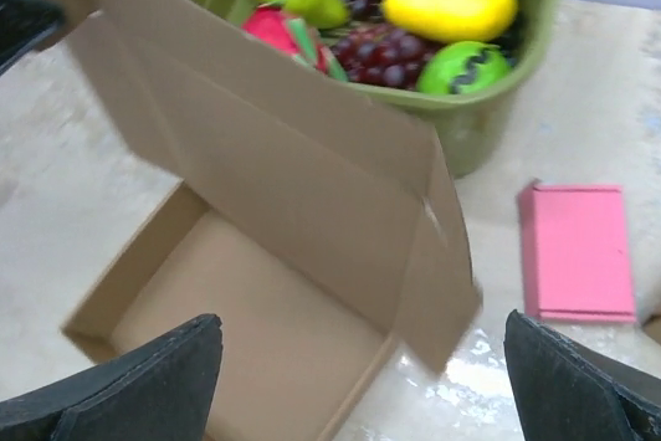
<question>Without any mirroring error, which side of the gripper does the pink block at (574, 241) show up on in the camera image, left or right?</question>
<answer>Right</answer>
<question>To grab the pink block at (574, 241), should the gripper head left or right in the camera's view?</question>
<answer>Right</answer>
